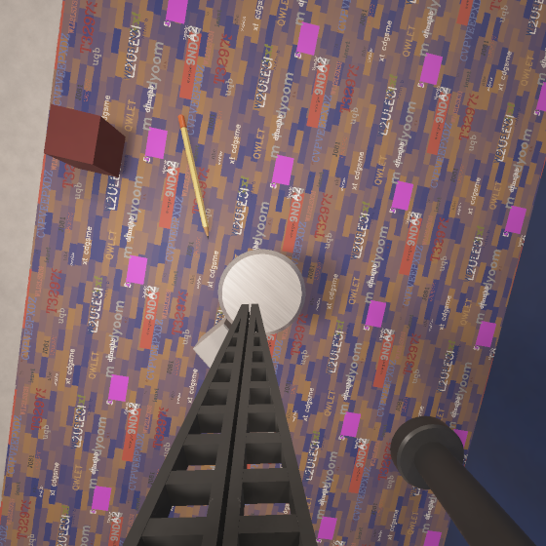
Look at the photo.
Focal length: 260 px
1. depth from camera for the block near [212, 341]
about 28.6 centimeters
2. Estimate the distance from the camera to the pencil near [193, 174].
about 30.6 centimeters
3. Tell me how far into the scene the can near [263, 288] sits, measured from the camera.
about 21.7 centimeters
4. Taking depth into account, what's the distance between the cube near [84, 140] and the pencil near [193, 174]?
about 10.6 centimeters
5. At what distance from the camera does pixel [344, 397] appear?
about 34.5 centimeters
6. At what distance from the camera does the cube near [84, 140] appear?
about 25.9 centimeters
